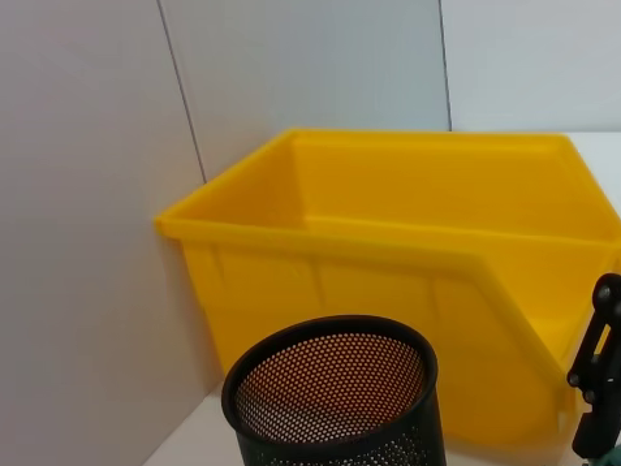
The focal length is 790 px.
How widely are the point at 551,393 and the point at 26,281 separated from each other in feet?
0.776

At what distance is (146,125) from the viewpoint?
0.415 meters

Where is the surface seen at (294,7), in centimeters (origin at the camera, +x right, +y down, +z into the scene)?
(-1.0, -14.9, 53.1)

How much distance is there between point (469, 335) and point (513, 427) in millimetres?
55

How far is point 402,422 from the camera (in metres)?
0.266

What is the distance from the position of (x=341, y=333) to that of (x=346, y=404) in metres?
0.034

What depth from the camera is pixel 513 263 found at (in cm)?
47.0

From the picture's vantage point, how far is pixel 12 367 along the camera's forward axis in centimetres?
35.2

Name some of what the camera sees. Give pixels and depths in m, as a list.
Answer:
- yellow trash bin (388,244): 0.354 m

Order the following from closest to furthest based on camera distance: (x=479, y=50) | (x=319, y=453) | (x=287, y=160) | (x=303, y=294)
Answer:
1. (x=319, y=453)
2. (x=303, y=294)
3. (x=287, y=160)
4. (x=479, y=50)

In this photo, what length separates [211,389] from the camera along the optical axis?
1.571ft

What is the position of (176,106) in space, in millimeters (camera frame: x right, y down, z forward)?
(-72, -68, 433)

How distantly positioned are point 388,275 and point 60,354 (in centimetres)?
15.7

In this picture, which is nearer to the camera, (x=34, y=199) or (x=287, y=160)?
(x=34, y=199)

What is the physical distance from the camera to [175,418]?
0.450 meters

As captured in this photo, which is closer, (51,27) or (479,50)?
(51,27)

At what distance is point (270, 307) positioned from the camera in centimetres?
41.7

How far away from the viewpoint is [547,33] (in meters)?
0.736
